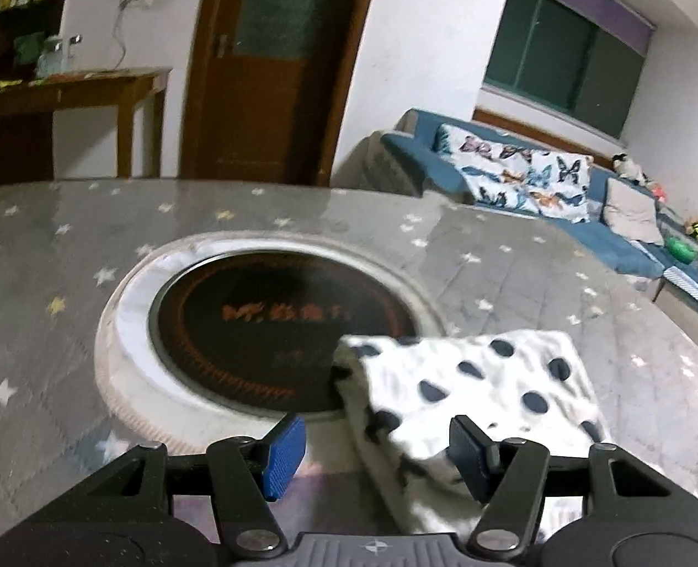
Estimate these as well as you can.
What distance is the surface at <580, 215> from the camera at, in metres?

approximately 2.320 m

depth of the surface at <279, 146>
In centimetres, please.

approximately 236.7 cm

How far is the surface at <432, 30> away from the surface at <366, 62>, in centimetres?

approximately 42.5 cm

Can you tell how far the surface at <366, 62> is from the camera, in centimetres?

approximately 199.7 cm

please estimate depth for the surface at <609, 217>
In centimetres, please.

approximately 246.7 cm

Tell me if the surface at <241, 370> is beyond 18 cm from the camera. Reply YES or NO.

YES

